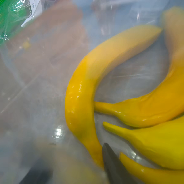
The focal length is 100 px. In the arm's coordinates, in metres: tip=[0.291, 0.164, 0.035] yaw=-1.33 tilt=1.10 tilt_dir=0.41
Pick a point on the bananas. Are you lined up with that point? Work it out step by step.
Bananas: at (165, 98)
Spot straight below the gripper: (85, 151)
Error right in the picture ≈ 0.084 m
Error up in the picture ≈ 0.037 m
Picture right, in the arm's axes = (cos(yaw), sin(yaw)) = (cos(-1.33), sin(-1.33)) = (0.238, -0.971)
Picture up, in the arm's axes = (-sin(yaw), cos(yaw)) = (0.971, 0.238)
Move = error right * picture right + error up * picture up = 0.084 * (0.238, -0.971) + 0.037 * (0.971, 0.238) = (0.056, -0.073) m
Target = tip + move = (0.291, 0.164) + (0.056, -0.073) = (0.347, 0.091) m
Distance to move = sqrt(0.056^2 + (-0.073)^2) = 0.092 m
Lined up (within 0.02 m)? 0.092 >= 0.02, so no
